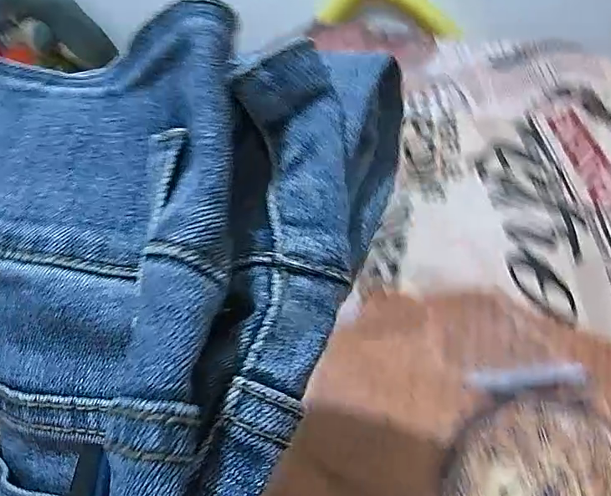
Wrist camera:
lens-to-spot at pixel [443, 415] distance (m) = 0.281
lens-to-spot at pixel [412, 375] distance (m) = 0.311
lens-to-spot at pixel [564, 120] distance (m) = 0.498
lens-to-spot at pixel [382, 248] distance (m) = 0.409
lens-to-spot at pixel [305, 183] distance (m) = 0.103
